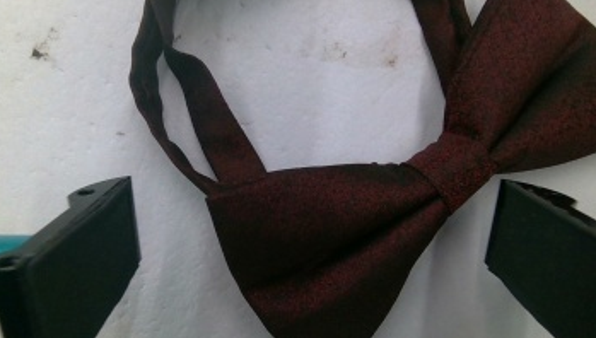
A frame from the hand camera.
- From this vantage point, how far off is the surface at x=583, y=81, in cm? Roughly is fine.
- Close to 10 cm.
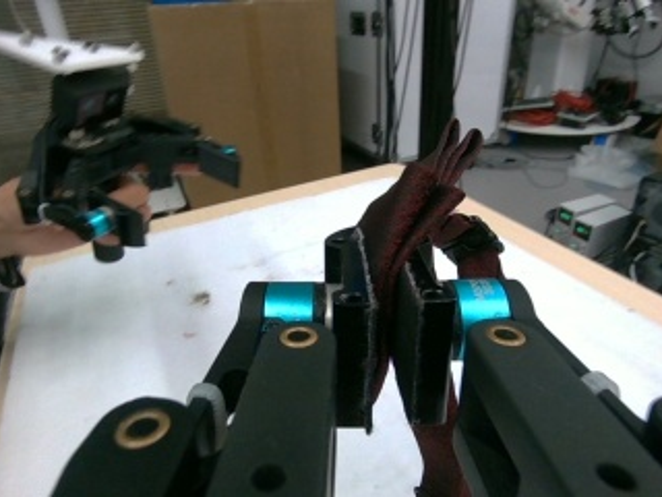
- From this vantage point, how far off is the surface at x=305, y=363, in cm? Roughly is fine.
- Close to 6 cm.
